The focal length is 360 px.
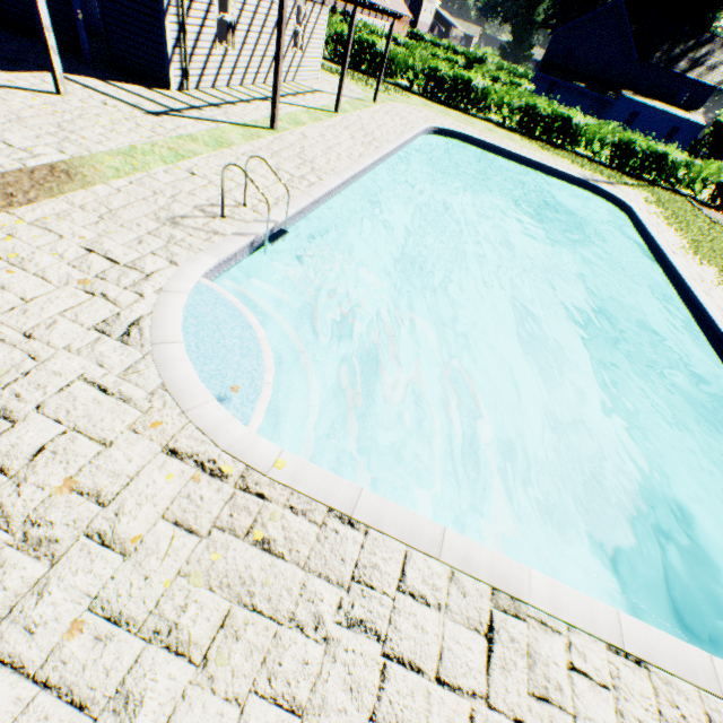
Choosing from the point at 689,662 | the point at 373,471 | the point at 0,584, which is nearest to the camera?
the point at 0,584

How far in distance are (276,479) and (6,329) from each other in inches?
125

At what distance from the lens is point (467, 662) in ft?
8.87

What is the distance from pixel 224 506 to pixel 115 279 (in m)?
3.35

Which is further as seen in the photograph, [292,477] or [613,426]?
[613,426]

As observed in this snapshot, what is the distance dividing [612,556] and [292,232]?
831 centimetres

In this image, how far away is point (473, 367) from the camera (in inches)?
347

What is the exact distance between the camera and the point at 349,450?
465cm

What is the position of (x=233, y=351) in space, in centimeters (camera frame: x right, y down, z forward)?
(-154, -12, 435)

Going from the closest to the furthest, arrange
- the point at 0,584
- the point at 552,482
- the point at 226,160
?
the point at 0,584 → the point at 552,482 → the point at 226,160

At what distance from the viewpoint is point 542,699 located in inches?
105

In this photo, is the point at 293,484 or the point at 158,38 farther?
the point at 158,38

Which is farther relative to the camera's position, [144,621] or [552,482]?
[552,482]

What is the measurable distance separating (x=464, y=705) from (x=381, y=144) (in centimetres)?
1404

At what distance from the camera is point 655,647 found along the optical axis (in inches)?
121

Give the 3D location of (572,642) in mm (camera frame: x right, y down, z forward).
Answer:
(1740, 2319, 2986)

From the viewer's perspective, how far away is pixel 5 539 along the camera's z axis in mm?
2510

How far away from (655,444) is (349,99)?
1764 centimetres

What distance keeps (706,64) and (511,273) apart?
56776 millimetres

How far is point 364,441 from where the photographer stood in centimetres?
480

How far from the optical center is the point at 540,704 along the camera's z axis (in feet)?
8.66

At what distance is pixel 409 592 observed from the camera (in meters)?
2.93

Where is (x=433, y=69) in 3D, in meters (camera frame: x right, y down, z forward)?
(4.54, -18.49, 22.89)
